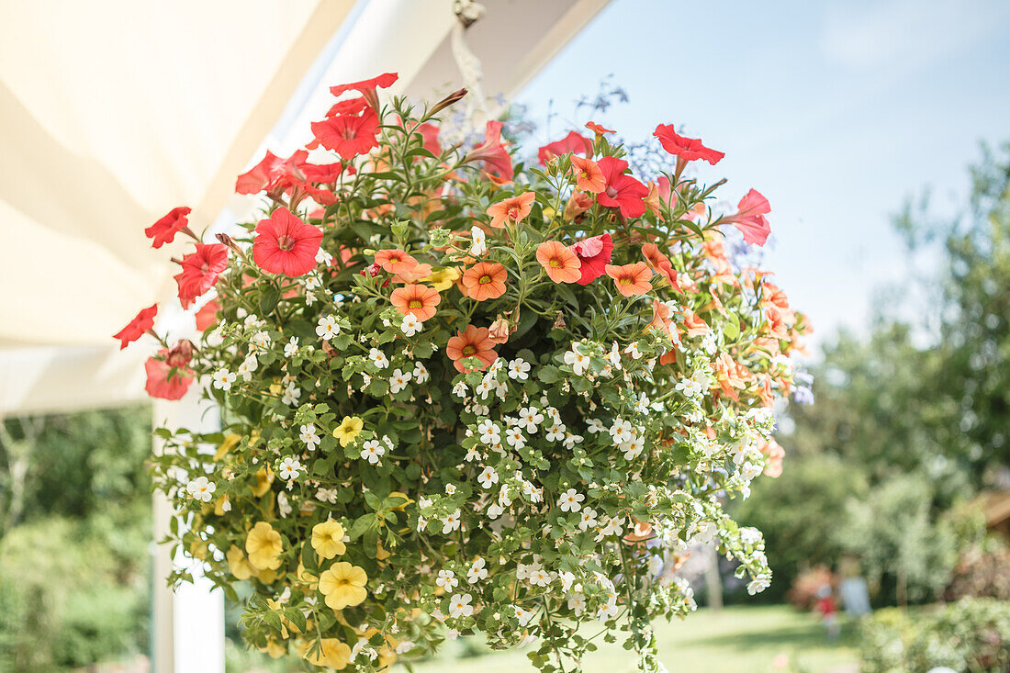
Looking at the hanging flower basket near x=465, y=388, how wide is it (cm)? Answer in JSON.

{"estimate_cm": 45.4}

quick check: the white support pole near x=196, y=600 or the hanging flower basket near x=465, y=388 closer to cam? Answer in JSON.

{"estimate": "hanging flower basket"}

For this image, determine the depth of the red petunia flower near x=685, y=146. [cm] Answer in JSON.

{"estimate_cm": 76.4}

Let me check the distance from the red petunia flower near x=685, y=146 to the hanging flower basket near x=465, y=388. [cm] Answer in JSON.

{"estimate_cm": 23.1}

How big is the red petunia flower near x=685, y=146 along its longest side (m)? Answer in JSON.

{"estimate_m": 0.050}

